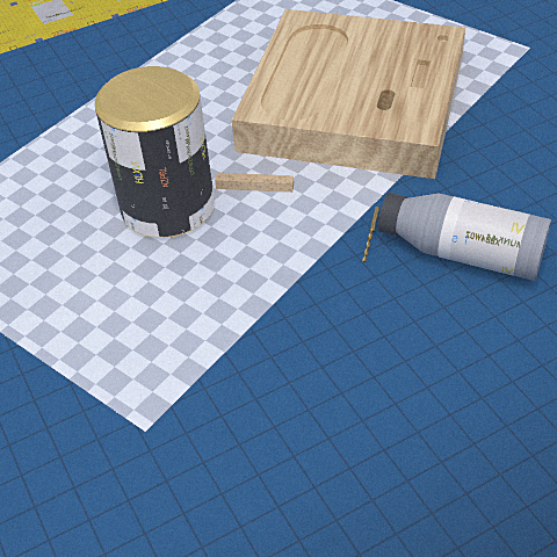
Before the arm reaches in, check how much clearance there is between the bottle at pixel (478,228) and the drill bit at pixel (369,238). About 0.9 cm.
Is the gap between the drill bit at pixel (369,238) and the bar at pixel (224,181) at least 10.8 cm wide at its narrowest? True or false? False.
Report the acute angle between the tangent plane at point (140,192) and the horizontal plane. About 90°.
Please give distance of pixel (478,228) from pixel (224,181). About 21.0 cm.
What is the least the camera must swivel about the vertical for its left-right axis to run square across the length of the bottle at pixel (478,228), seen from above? About 64°.
